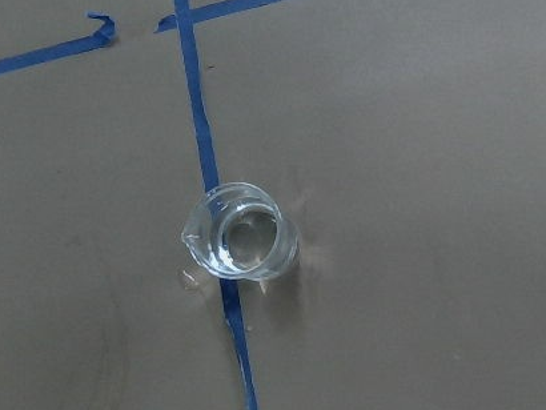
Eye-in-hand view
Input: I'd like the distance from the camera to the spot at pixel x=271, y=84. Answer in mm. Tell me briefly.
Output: Close to 389 mm.
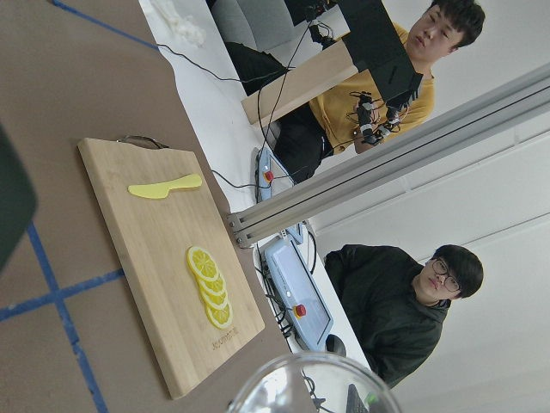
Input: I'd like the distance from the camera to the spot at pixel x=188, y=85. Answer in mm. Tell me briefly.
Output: Close to 1085 mm.
